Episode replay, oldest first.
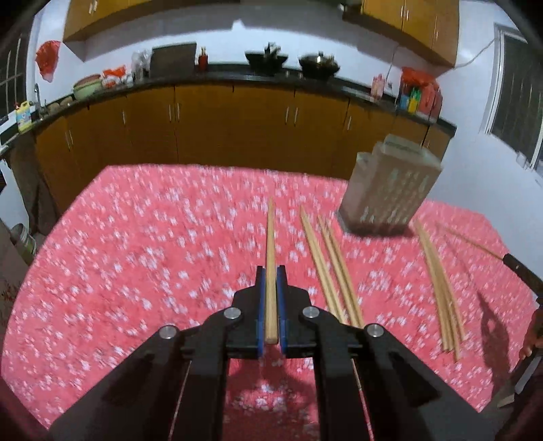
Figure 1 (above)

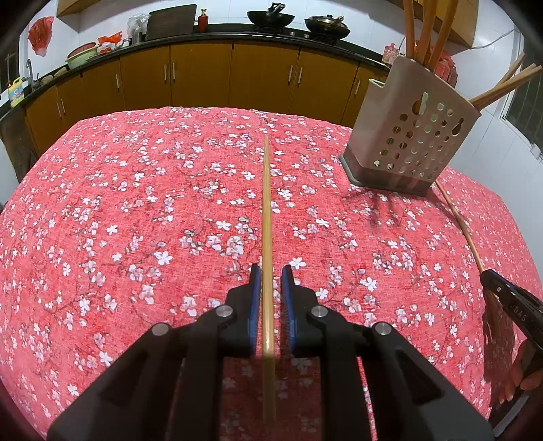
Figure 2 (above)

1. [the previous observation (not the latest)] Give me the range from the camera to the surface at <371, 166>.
Approx. 0.231 m.
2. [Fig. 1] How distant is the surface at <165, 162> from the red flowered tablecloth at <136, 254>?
Approx. 1.356 m.
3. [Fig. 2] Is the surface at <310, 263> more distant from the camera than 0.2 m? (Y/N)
N.
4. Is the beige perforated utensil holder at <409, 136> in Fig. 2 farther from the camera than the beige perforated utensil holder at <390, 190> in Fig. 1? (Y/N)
N.
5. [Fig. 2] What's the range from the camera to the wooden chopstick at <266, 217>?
Approx. 0.148 m.
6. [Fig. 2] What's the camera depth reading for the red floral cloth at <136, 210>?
Approx. 0.145 m.
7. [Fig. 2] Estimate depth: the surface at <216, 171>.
Approx. 0.187 m.
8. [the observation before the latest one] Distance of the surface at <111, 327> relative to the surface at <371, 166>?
Approx. 0.348 m.
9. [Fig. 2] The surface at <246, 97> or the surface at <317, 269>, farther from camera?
The surface at <246, 97>.
